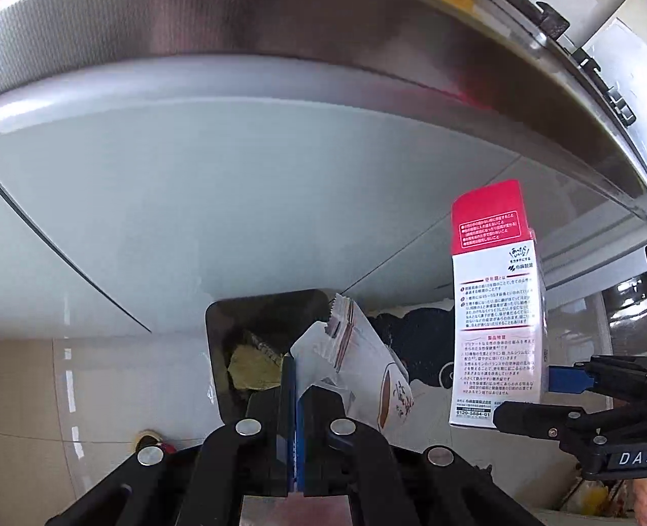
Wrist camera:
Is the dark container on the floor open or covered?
The dark container is open at the top.
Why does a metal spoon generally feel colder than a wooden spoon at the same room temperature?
Metal conducts heat away from the skin more rapidly than wood does.
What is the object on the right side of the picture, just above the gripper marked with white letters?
A red and white carton with printed text
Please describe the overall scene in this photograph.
The view looks down past a curved, shiny counter edge and pale panels towards a glossy tiled floor. A dark open container holding a yellowish item stands below, near a white packet with brown markings. Black gripper parts enter from the bottom and the right, and a red and white printed carton is at the right.
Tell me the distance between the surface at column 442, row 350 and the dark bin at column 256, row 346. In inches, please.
26.1 inches
